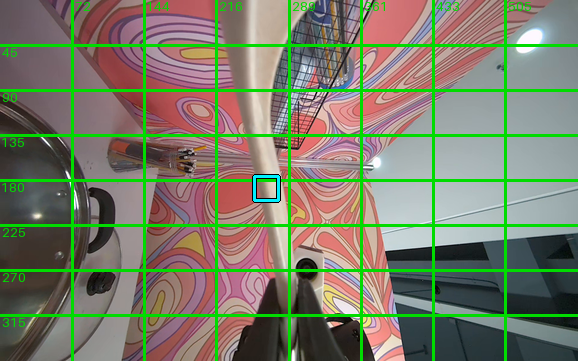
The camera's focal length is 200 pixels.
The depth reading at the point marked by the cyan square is 7.5 cm.
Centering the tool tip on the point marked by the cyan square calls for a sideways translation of 0.9 cm to the left.
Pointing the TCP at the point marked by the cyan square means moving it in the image up.
